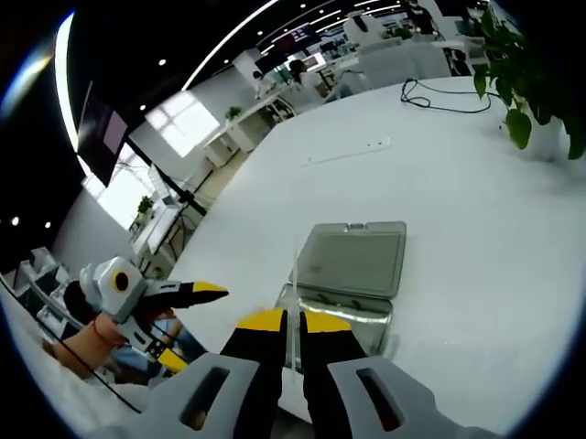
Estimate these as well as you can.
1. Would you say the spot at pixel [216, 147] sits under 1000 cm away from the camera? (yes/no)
yes
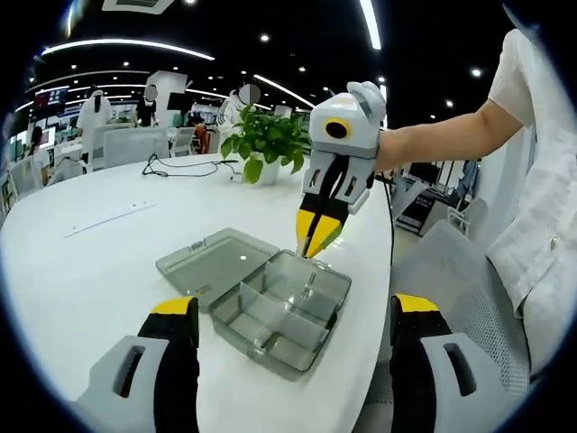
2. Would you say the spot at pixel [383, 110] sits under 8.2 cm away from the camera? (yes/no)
no
